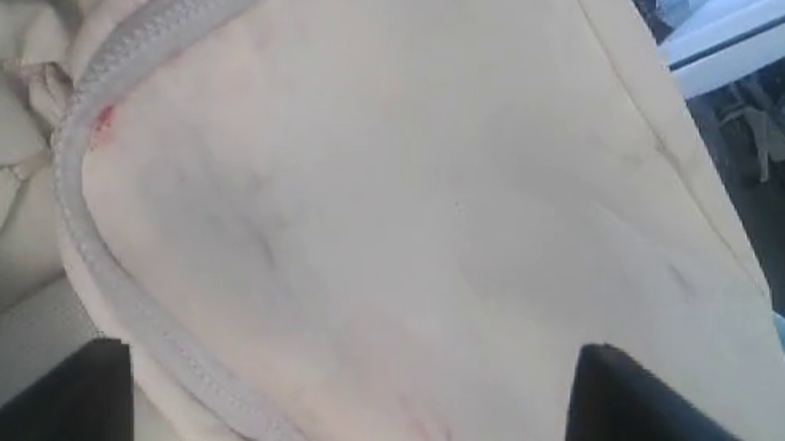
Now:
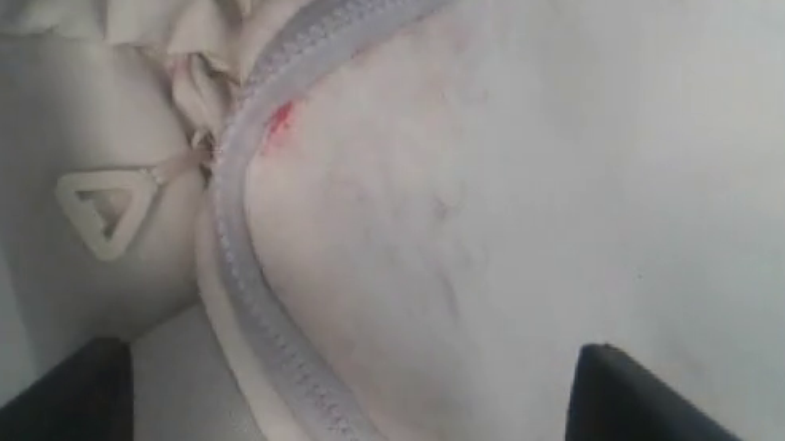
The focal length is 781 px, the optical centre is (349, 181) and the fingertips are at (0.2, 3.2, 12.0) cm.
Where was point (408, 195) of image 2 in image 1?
[225, 171]
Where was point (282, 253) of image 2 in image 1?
[119, 229]
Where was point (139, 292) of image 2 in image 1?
[13, 270]
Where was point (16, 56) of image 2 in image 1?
out of view
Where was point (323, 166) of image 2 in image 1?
[146, 155]
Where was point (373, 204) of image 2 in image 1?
[194, 182]
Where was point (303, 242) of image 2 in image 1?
[136, 218]
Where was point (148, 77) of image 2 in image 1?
[6, 87]
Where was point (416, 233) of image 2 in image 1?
[235, 201]
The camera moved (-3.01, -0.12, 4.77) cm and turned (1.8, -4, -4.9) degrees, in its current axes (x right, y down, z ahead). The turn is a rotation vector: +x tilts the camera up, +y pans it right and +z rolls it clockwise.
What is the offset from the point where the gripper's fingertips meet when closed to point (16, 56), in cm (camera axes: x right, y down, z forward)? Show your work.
Match in image 1: out of view, so can't triangulate
Estimated depth ≈ 17.9 cm
Right of the camera = (x - centre x) · depth / focal length = (16 - 349) · 17.9 / 781 = -7.6 cm
Down from the camera = (y - centre y) · depth / focal length = (56 - 181) · 17.9 / 781 = -2.9 cm
Offset = (right, down, depth) - fingertips = (-7.6, -2.9, 17.9) - (0.2, 3.2, 12.0) = (-7.8, -6.1, 5.9) cm
Between the fingers? no
